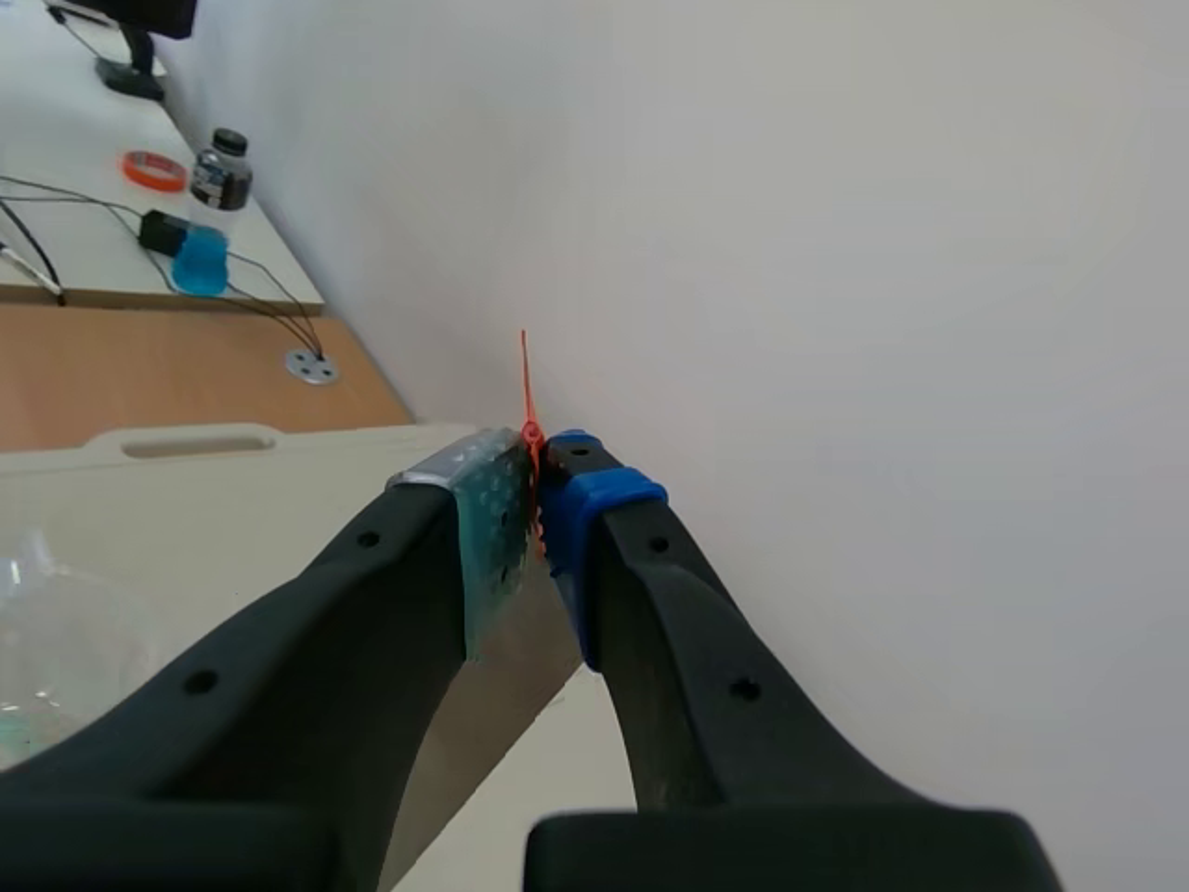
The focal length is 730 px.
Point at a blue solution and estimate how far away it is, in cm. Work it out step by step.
Location: (199, 264)
Opposite edges: (199, 227), (199, 294)
Size in the image = 294 − 227 = 67 px
True size ≈ 8.9 cm
Depth = focal length × true size / size in the image = 730 × 8.9 / 67 = 97.0 cm
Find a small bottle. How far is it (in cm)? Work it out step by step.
Location: (220, 181)
Opposite edges: (194, 292), (233, 131)
Size in the image = √((233 − 194)² + (292 − 131)²) = 166 px
True size ≈ 22.4 cm
Depth = focal length × true size / size in the image = 730 × 22.4 / 166 = 98.5 cm
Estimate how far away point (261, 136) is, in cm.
122.7
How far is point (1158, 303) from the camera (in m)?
0.465
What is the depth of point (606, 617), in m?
0.099
